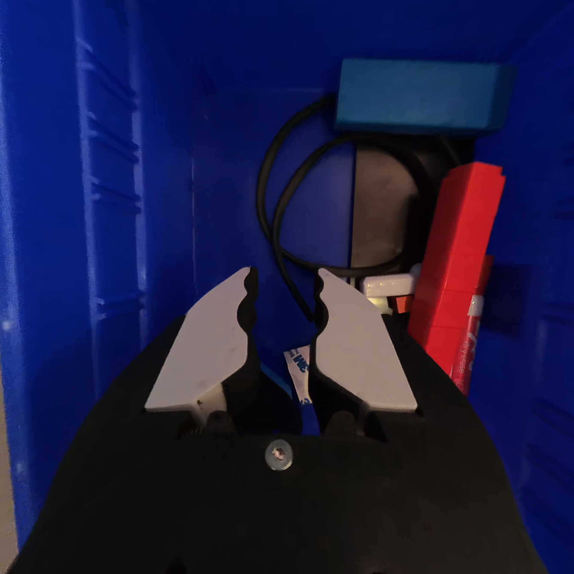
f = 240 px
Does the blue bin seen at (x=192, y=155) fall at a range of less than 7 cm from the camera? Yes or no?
No
